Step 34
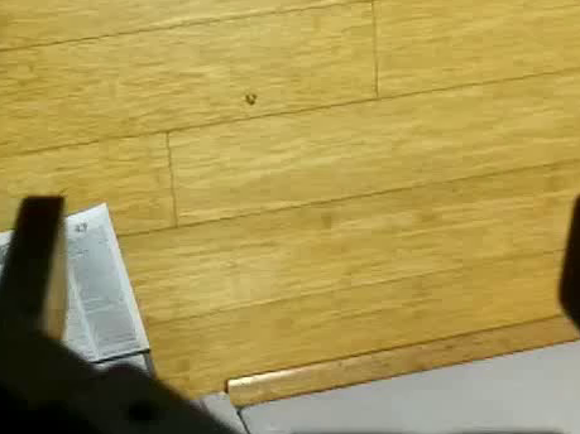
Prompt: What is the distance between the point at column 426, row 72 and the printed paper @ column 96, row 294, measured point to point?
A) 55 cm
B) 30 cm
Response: A

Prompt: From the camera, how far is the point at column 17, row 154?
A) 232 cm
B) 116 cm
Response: B

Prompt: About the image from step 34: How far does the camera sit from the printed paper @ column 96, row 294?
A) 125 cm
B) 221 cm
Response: A

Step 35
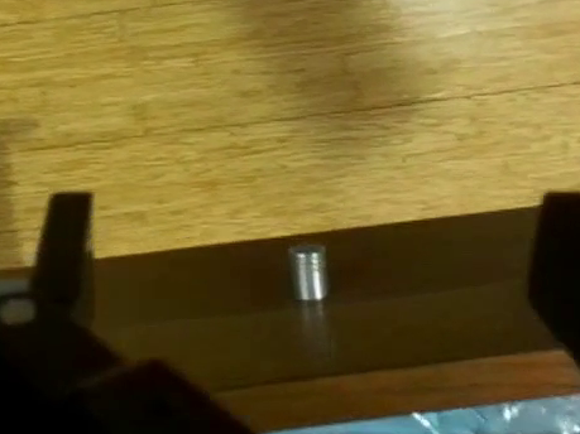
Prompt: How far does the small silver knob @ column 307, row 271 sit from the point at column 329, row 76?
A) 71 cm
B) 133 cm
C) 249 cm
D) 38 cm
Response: A

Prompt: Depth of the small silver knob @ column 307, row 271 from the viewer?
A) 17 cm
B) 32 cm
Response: B

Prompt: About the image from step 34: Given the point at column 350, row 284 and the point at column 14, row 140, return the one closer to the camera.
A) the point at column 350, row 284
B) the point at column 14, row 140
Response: B

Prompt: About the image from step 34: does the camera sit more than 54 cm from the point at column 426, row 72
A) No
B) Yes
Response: B

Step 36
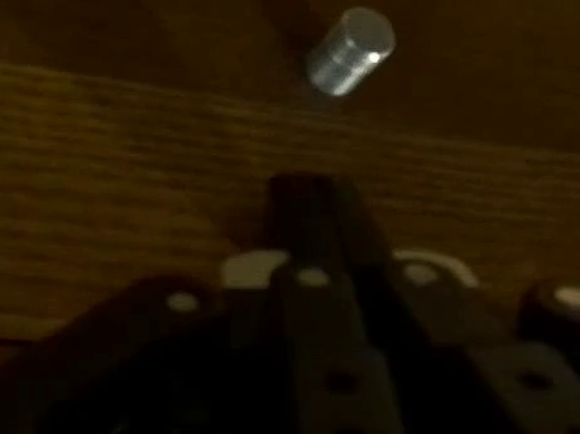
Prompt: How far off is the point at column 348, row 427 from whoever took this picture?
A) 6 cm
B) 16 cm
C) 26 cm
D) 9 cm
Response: D

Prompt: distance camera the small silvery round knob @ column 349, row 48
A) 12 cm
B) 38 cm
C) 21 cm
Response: C

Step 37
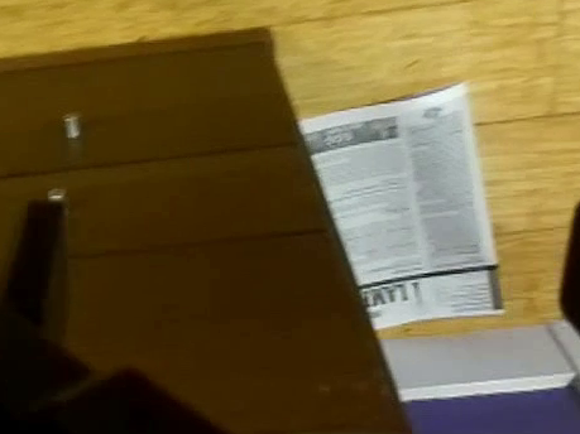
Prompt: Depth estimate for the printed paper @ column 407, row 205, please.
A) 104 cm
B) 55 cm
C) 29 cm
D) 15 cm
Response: A

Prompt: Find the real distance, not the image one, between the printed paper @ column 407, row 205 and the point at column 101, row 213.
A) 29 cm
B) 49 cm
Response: B

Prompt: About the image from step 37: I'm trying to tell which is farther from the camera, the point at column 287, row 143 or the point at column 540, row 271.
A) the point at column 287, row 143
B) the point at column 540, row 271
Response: B

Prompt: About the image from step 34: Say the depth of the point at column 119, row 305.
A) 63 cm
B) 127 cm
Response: B

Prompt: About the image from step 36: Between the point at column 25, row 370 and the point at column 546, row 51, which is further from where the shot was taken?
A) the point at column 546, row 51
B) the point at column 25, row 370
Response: A

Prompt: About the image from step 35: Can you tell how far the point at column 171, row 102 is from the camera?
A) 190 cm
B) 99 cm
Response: B

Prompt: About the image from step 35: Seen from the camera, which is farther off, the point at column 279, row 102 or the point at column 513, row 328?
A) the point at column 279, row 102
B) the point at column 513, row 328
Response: A

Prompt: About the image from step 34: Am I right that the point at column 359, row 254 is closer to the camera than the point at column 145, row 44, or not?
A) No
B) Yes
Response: A

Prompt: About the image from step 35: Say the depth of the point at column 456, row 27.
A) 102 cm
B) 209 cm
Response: A

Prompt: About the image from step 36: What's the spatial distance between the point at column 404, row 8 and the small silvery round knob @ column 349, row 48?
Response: 4 cm

